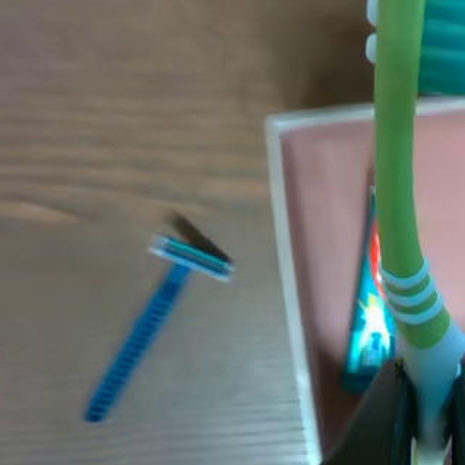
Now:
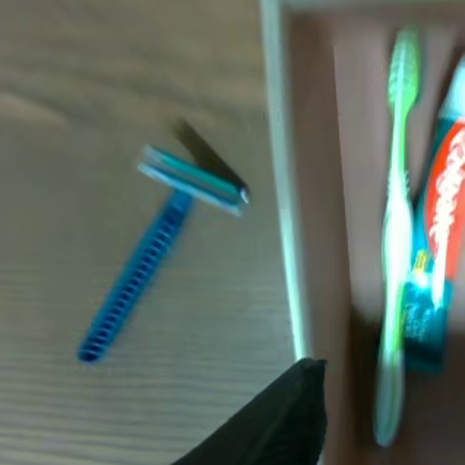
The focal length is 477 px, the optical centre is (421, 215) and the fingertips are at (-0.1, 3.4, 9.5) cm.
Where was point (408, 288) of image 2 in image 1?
[363, 325]
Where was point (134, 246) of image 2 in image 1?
[136, 316]
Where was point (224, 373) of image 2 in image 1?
[212, 419]
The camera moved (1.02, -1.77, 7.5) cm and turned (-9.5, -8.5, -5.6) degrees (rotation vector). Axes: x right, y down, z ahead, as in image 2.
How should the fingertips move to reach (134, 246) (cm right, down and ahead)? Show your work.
In image 1: (136, 316)
Lens distortion: small
Corrected for the turn = (136, 316) rotated by (9.5, 8.5, 5.6) degrees = (224, 209)
Disparity in x = 224 - 134 = 90 px
Pixels from centre = 224 - 421 = -197 px
Depth = (focal length * move right - pixels from centre * move ahead) / disparity = (477 * 1.02 - (-197) * 7.5) / 90 = (486.54 - (-1477.5)) / 90 = 1964.04 / 90 = 21.8 cm
Right of the camera = (x - centre x) * depth / focal length = (134 - 421) * 21.8 / 477 = -13.1 cm
Down from the camera = (y - centre y) * depth / focal length = (246 - 215) * 21.8 / 477 = 1.4 cm
Offset = (right, down, depth) - fingertips = (-13.1, 1.4, 21.8) - (-0.1, 3.4, 9.5) = (-13.0, -2.0, 12.3) cm
Would closing now pinch that exact spot? no
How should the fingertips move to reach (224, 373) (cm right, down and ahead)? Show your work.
In image 1: (212, 419)
Lens distortion: small
Corrected for the turn = (212, 419) rotated by (9.5, 8.5, 5.6) degrees = (287, 307)
Disparity in y = 307 - 373 = -66 px
Pixels from centre = 307 - 215 = 92 px
Depth = (focal length * move down - pixels from centre * move ahead) / disparity = (477 * (-1.77) - 92 * 7.5) / (-66) = (-844.29 - 690) / (-66) = -1534.29 / (-66) = 23.2 cm
Right of the camera = (x - centre x) * depth / focal length = (224 - 421) * 23.2 / 477 = -9.6 cm
Down from the camera = (y - centre y) * depth / focal length = (373 - 215) * 23.2 / 477 = 7.7 cm
Offset = (right, down, depth) - fingertips = (-9.6, 7.7, 23.2) - (-0.1, 3.4, 9.5) = (-9.5, 4.3, 13.7) cm
Would closing now pinch that exact spot? no
